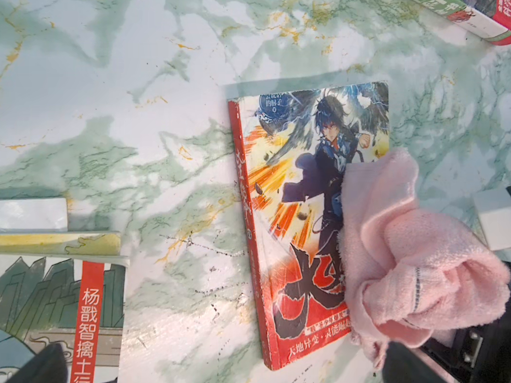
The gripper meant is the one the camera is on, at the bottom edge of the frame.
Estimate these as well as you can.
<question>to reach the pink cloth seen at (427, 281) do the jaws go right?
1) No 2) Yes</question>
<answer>2) Yes</answer>
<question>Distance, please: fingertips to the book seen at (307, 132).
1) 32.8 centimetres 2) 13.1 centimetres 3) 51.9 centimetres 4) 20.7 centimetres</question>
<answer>4) 20.7 centimetres</answer>
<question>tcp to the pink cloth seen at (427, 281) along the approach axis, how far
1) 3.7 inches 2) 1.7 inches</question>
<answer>1) 3.7 inches</answer>
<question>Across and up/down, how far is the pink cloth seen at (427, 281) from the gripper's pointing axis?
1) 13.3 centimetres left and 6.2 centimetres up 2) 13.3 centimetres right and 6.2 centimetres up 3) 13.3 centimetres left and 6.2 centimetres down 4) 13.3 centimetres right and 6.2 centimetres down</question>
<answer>4) 13.3 centimetres right and 6.2 centimetres down</answer>
